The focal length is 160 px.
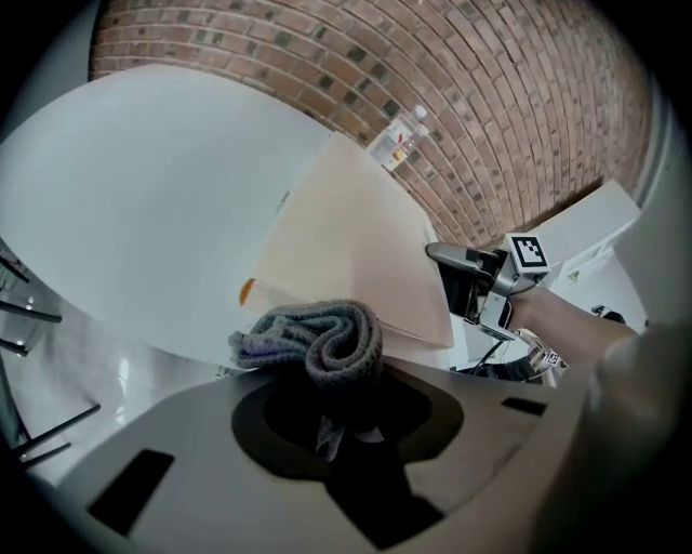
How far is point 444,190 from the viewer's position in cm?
58.8

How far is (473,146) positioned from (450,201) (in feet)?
0.858

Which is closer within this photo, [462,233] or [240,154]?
[240,154]

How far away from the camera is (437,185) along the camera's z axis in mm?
570

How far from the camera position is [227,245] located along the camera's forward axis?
130 millimetres

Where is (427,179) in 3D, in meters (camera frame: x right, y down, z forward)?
(0.331, -0.390, 0.552)

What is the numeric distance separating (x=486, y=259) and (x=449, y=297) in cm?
9.0

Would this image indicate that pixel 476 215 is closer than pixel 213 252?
No

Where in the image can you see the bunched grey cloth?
(319, 339)

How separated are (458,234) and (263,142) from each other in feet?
3.230

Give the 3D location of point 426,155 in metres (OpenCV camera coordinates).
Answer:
(0.295, -0.439, 0.471)

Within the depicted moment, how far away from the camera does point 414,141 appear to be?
15.91 inches

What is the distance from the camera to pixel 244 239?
14.3 centimetres

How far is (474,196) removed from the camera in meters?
0.584

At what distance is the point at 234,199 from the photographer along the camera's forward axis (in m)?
0.148

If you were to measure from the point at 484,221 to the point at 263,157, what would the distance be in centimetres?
102.1

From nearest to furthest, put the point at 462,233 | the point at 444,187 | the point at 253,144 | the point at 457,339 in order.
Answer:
1. the point at 253,144
2. the point at 457,339
3. the point at 444,187
4. the point at 462,233

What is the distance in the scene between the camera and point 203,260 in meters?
0.113
